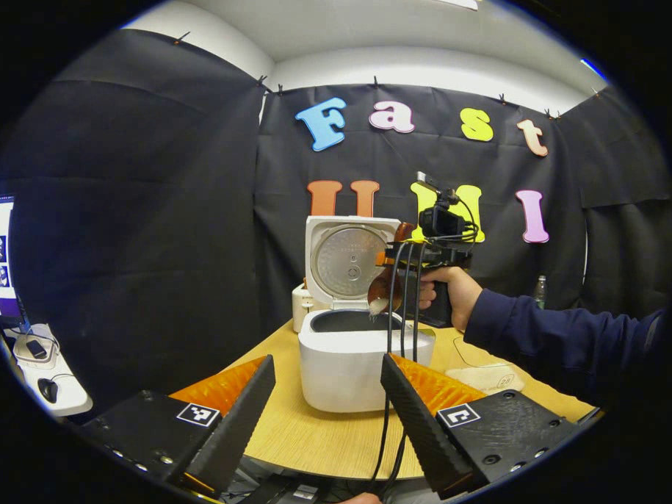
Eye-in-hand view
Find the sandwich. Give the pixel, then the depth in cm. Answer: No sandwich in view.
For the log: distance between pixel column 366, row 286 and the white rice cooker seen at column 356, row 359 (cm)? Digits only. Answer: 29.3
